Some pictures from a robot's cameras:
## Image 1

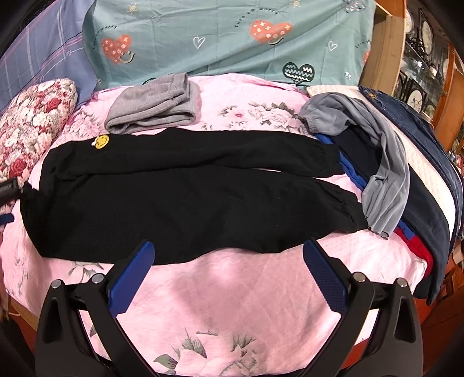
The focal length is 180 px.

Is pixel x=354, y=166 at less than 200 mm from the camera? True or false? false
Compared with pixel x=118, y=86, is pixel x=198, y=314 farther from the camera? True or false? false
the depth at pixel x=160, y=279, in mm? 188
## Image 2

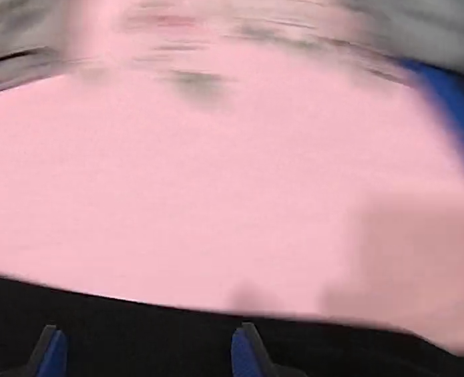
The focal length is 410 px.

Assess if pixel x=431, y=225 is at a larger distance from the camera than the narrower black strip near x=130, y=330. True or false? true
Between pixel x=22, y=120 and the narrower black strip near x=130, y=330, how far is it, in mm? 231
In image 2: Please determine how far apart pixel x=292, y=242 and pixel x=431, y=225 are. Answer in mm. 106
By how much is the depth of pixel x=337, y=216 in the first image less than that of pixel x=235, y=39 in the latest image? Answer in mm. 136
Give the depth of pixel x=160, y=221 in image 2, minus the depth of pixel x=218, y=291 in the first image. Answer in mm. 95
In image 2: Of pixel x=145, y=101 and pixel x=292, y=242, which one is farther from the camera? pixel x=145, y=101
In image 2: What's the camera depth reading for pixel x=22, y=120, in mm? 342
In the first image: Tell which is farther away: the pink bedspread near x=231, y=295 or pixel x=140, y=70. pixel x=140, y=70
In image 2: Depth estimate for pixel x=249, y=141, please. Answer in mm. 313
